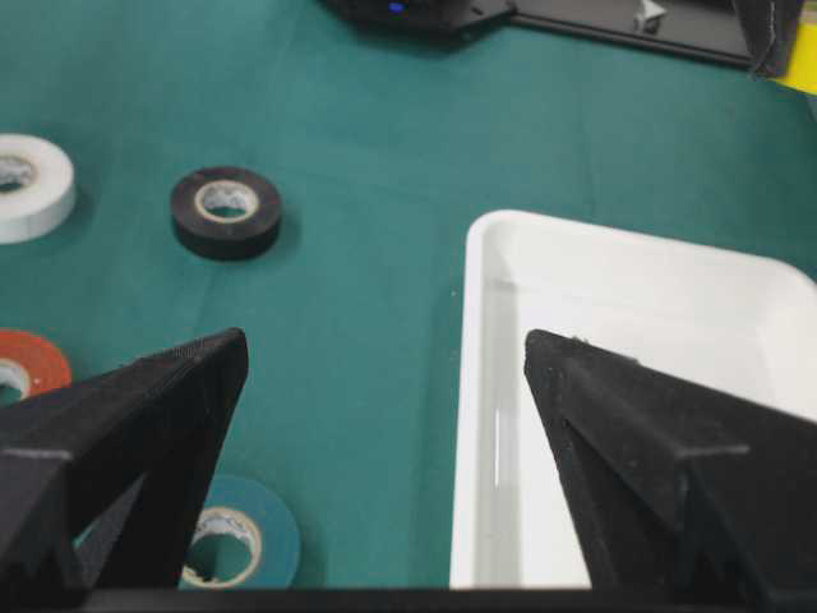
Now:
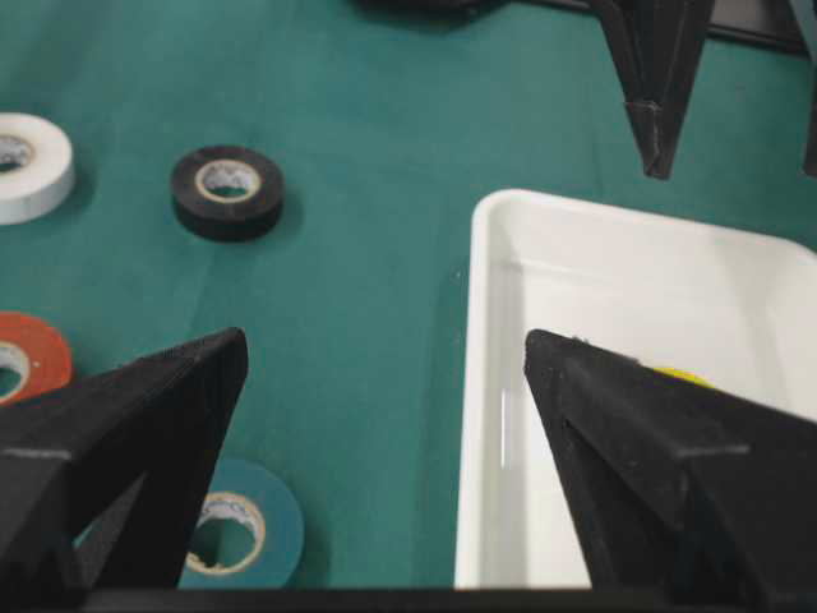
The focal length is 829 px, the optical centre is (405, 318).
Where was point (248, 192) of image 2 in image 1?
[246, 212]
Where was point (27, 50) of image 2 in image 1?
[29, 72]
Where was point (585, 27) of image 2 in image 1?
[578, 50]
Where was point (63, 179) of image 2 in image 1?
[63, 199]
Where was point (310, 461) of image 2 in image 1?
[307, 478]
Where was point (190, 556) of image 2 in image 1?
[187, 570]
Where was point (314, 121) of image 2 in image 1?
[312, 143]
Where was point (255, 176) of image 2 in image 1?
[254, 197]
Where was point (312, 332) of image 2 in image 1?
[308, 350]
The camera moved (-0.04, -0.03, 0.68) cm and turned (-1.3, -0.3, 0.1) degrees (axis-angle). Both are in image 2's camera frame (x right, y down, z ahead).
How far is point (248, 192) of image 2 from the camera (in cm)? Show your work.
In image 1: (246, 212)
Lens distortion: small
Corrected for the turn = (246, 212) rotated by (1.3, 0.3, -0.1) degrees = (250, 193)
Parallax in x = 250 - 248 = 2 px, too small to triangulate
Estimated depth ~ 48.1 cm
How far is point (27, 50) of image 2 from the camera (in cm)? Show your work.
In image 1: (29, 72)
Lens distortion: small
Corrected for the turn = (29, 72) rotated by (1.3, 0.3, -0.1) degrees = (31, 53)
Parallax in x = 31 - 27 = 4 px, too small to triangulate
Estimated depth ~ 55.9 cm
